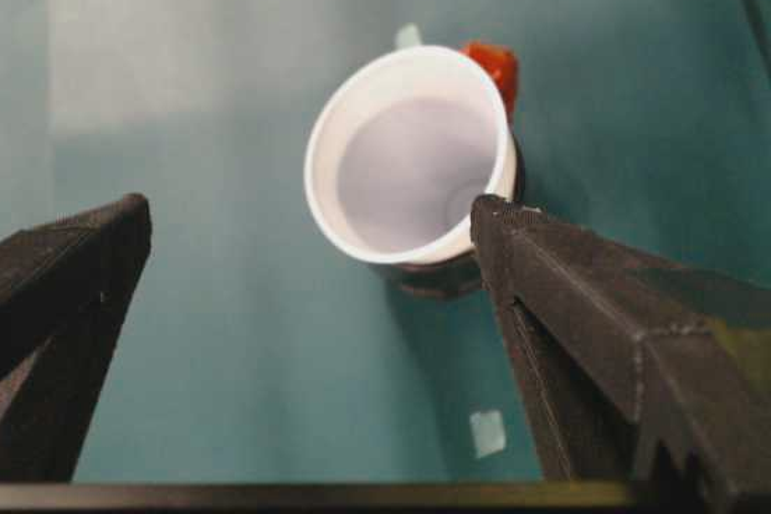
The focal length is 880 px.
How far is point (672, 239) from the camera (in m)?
0.37
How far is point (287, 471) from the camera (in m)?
0.37
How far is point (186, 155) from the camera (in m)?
0.43
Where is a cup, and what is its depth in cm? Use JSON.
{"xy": [412, 140], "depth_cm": 35.9}
